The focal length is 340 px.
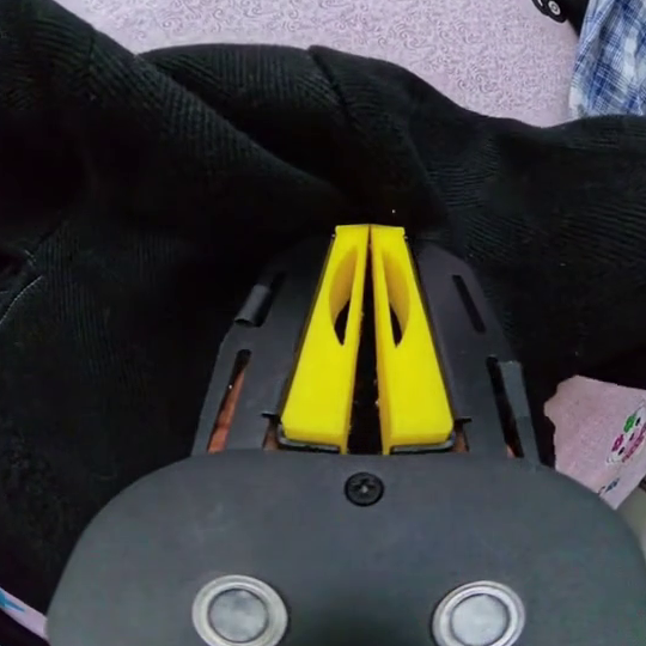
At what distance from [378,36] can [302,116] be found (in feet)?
0.353

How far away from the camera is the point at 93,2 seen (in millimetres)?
101

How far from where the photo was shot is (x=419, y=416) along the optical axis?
0.069 metres

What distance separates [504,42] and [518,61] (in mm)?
17

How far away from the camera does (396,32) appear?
13.9 centimetres

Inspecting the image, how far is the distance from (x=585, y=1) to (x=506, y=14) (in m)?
0.082

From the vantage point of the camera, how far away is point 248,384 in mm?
76

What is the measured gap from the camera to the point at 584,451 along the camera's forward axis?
30.2 centimetres

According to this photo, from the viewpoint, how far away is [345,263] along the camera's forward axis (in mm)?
104

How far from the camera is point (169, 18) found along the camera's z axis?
0.115 m

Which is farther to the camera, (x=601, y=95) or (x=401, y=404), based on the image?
(x=601, y=95)

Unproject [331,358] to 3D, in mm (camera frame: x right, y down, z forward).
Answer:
(2, 8, 81)

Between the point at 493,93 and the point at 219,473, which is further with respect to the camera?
the point at 493,93

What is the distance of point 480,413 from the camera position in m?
0.067

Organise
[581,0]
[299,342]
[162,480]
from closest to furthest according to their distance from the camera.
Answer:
[162,480], [299,342], [581,0]

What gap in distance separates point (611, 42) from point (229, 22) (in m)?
0.251

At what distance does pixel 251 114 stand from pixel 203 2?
0.347 feet

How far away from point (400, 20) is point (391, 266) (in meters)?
0.159

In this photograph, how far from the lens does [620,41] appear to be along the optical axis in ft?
0.358

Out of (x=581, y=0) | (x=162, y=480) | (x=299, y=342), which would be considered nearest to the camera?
(x=162, y=480)

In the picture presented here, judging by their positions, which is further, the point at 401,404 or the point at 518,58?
the point at 518,58

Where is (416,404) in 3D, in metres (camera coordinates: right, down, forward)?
(0.020, 0.018, 0.071)

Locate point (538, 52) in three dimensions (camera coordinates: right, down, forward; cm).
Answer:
(16.0, -18.9, 15.6)
